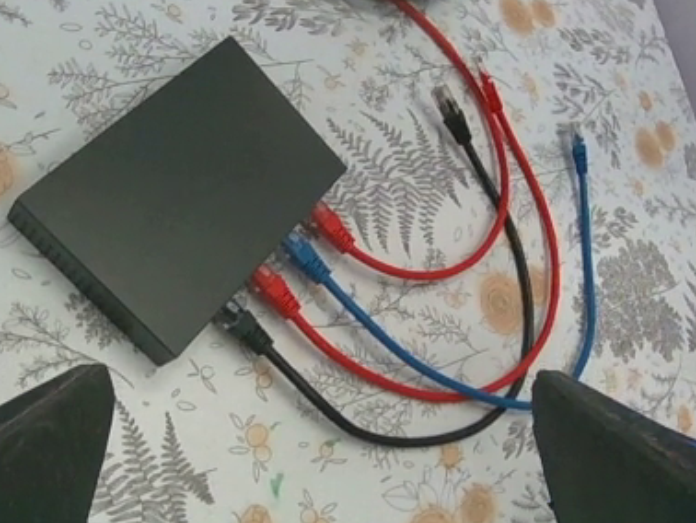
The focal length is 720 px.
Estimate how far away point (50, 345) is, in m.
0.328
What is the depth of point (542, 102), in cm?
59.0
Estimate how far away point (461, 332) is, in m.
0.472
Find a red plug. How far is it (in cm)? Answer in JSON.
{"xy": [326, 220], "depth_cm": 41.3}
